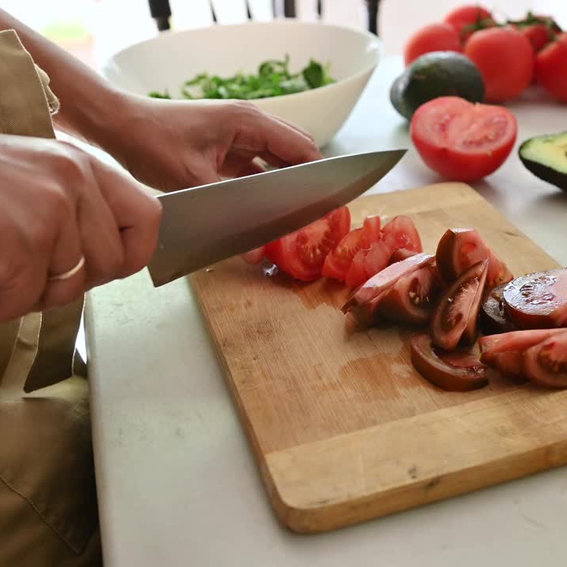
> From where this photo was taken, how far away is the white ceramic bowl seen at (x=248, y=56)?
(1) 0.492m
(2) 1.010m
2
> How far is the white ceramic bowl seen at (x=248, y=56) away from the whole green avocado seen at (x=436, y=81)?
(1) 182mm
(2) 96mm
1
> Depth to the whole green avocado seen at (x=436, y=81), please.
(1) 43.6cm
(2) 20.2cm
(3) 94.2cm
3
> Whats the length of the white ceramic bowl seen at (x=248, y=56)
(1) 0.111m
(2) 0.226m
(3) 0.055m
2
